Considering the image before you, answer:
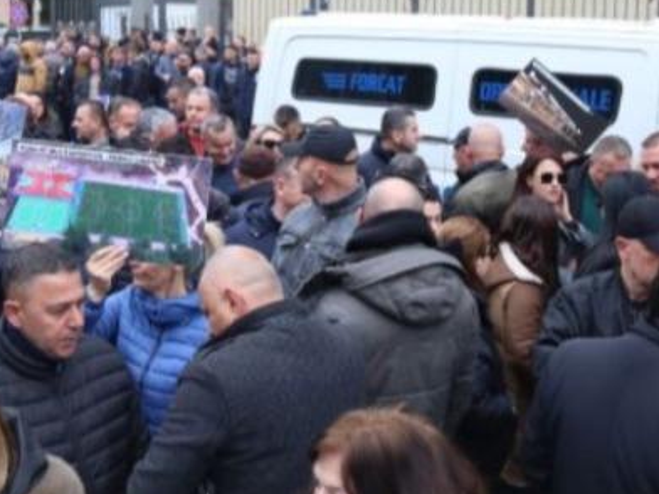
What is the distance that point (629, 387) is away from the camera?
11.2 ft

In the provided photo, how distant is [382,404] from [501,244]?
4.05 feet

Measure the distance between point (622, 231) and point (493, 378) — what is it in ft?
2.74

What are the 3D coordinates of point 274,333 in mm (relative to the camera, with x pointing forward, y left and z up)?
(3548, 143, -227)

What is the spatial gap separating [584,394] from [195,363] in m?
1.00

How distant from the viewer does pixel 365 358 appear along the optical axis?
4.27 meters

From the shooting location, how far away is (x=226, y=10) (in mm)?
22647

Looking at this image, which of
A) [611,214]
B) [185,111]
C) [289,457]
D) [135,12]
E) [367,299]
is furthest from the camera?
[135,12]

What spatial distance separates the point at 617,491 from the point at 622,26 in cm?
715

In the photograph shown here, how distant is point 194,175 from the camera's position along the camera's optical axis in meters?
4.41

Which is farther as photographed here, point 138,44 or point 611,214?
point 138,44

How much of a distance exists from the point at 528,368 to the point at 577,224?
1.94 metres

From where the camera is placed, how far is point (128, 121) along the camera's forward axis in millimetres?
8965

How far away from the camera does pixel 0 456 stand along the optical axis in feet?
9.26

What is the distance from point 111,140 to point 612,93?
3718 millimetres

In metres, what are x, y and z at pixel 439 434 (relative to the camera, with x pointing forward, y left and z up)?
(2.72, -0.22, -0.37)

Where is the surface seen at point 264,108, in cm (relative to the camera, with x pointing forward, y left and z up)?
(1209, 58, 124)

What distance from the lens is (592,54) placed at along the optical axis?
10013 mm

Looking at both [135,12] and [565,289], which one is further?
[135,12]

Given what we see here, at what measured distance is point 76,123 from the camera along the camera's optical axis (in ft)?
28.8

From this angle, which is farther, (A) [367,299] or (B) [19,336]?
(A) [367,299]

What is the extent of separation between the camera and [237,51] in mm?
19327

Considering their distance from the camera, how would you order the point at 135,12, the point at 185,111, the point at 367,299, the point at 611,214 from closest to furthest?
1. the point at 367,299
2. the point at 611,214
3. the point at 185,111
4. the point at 135,12
